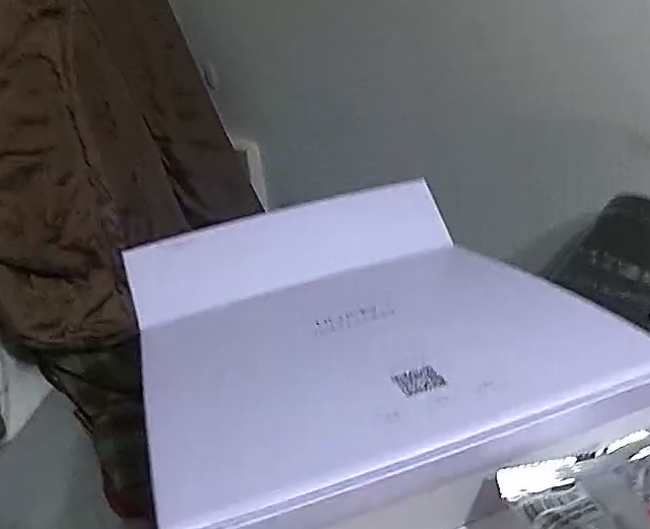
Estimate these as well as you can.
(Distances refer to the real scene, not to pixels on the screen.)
[INFO] straight-line distance the spot at pixel (365, 68) to the spot at pixel (293, 202): 22.4 cm.
[INFO] the spot at pixel (98, 318) to the spot at pixel (393, 14) straight line: 41.0 cm.
[INFO] the spot at pixel (365, 68) distance from viewpoint: 61.3 cm.
[INFO] 3D dist the spot at pixel (449, 177) to the spot at pixel (300, 454): 45.3 cm.
[INFO] the spot at pixel (393, 14) depth value: 56.0 cm.
[INFO] the spot at pixel (98, 318) depth from viewpoint: 59.4 cm.
